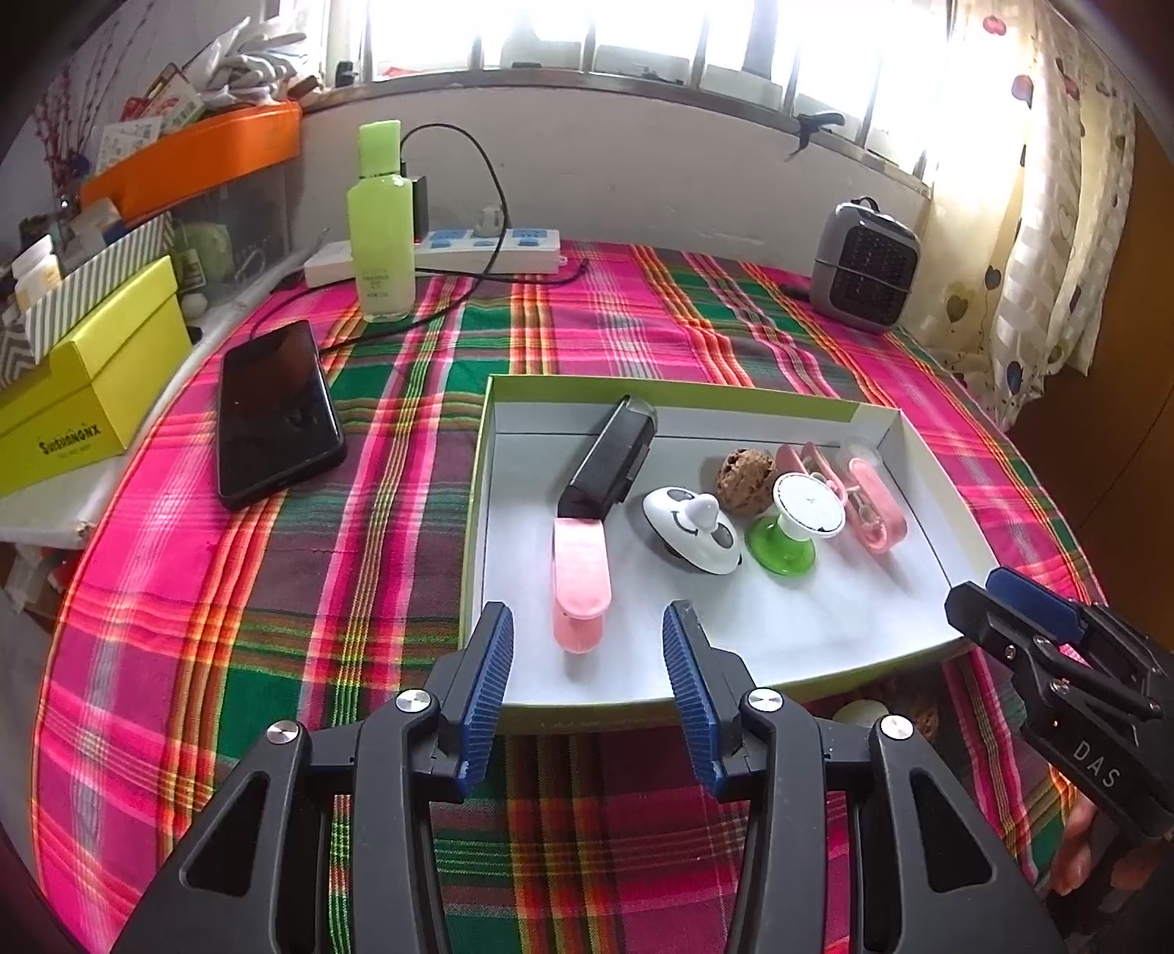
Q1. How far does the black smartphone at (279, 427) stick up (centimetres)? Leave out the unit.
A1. 1.6

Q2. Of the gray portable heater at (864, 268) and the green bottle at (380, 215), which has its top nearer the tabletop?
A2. gray portable heater

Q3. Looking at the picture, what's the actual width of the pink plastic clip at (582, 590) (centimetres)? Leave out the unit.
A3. 1.8

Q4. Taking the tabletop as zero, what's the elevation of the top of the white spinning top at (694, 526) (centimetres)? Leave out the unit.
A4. 2.7

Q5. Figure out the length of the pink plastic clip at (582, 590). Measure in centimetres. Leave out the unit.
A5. 4.7

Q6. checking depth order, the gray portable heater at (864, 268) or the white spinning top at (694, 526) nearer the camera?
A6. white spinning top

